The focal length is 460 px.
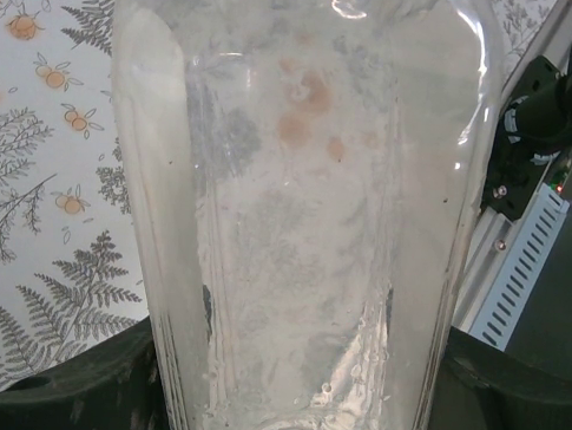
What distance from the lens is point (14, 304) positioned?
292 mm

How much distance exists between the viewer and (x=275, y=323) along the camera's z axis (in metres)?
0.091

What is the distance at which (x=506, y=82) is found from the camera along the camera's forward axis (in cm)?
49.6

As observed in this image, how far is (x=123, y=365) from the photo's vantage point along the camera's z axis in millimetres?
84

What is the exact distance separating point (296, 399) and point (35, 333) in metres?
0.265

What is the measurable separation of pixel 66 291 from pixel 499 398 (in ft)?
0.982

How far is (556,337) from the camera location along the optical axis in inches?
16.80

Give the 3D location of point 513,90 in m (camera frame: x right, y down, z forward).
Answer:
(0.240, -0.131, 0.486)

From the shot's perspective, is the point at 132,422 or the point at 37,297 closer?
the point at 132,422

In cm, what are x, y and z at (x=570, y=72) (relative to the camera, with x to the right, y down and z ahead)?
(24.0, -12.0, 38.9)

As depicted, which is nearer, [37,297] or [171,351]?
[171,351]

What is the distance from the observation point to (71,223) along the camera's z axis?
316mm

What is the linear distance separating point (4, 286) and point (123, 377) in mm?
264

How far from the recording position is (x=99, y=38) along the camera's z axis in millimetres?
358

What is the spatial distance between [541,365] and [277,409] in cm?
41.9

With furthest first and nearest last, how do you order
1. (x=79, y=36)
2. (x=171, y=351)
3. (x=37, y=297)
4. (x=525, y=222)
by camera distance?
(x=525, y=222) > (x=79, y=36) > (x=37, y=297) > (x=171, y=351)

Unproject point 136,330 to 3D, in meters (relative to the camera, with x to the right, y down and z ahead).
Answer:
(-0.035, 0.027, 0.108)

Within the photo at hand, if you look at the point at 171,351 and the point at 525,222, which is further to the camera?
the point at 525,222

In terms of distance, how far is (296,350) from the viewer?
9.0 centimetres

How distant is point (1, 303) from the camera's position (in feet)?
0.952

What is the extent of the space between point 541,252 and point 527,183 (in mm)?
69

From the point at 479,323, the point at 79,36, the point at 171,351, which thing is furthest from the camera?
the point at 479,323
